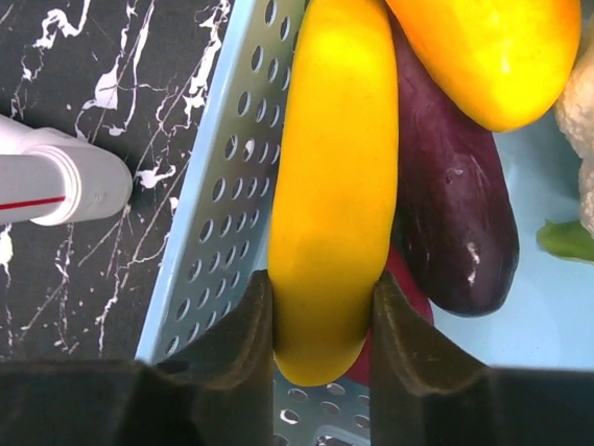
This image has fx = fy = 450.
Operator: is the blue basket @ (214, 206) nearer to camera compared to the long yellow fruit @ (333, 164)
Robot: no
Operator: is pixel (115, 135) nearer to camera compared to pixel (166, 270)
Robot: no
Operator: is pixel (373, 264) nearer to camera compared to the dark purple eggplant @ (453, 206)
Robot: yes
Operator: is pixel (410, 277) nearer to camera compared to pixel (315, 54)
Robot: no
Operator: Is pixel (0, 333) more distant from the camera than 13 cm?
Robot: yes
Operator: For this image, determine the depth of pixel (26, 286).
Robot: About 25.9 cm.
Operator: The long yellow fruit @ (333, 164) to the dark purple eggplant @ (453, 206), how far?
Robot: It comes to 5.7 cm.
